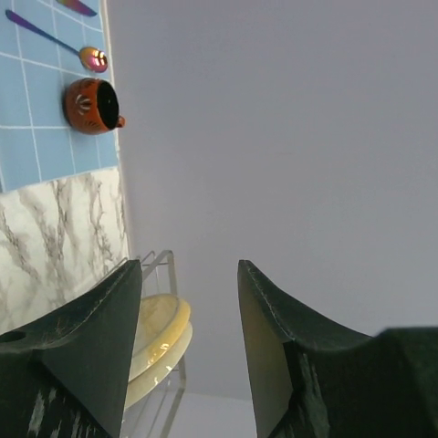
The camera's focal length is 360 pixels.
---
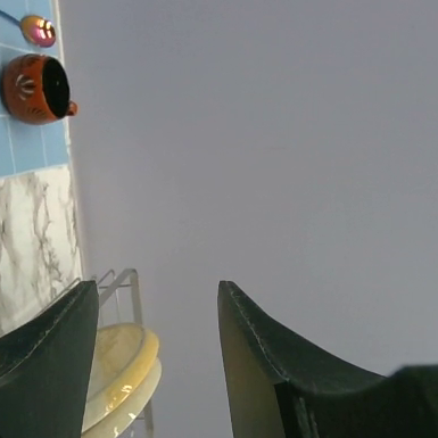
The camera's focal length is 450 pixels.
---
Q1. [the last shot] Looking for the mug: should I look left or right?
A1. left

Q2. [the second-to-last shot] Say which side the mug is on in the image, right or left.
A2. left

